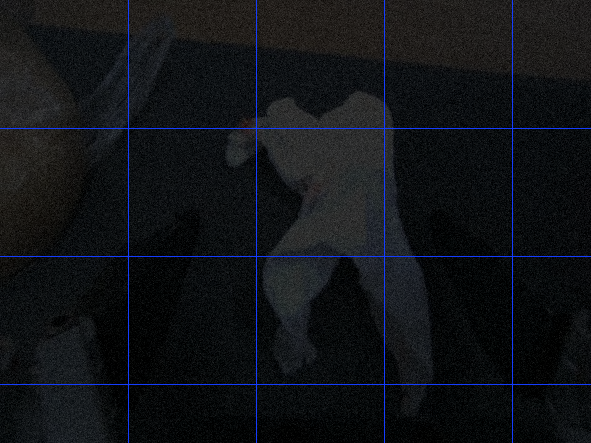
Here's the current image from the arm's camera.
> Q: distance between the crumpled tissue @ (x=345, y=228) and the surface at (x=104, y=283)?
About 6.7 centimetres
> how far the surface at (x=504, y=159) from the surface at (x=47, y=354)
About 20.6 centimetres
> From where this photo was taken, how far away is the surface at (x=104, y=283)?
About 8.0 centimetres
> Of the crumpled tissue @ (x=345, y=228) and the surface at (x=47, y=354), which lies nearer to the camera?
The surface at (x=47, y=354)
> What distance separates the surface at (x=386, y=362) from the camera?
About 10.5 centimetres
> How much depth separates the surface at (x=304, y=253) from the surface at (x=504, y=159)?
About 8.0 centimetres
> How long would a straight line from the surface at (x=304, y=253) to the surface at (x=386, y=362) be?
About 4.6 centimetres
